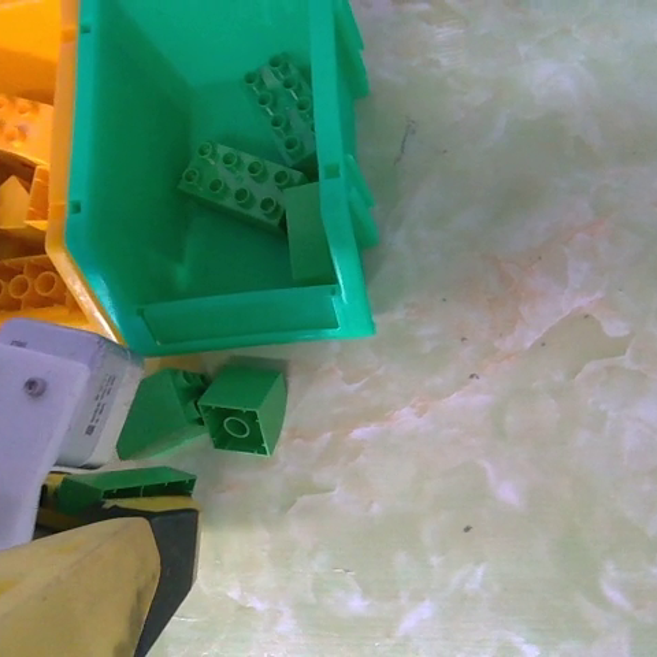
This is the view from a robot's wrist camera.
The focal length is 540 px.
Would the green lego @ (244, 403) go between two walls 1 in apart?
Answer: No.
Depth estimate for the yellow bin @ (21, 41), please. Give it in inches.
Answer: Approx. 11 in.
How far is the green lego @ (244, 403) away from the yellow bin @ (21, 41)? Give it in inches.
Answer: Approx. 9 in.
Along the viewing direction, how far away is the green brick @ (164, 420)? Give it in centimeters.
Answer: Approx. 25 cm.
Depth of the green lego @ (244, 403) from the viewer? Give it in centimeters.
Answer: Approx. 25 cm.
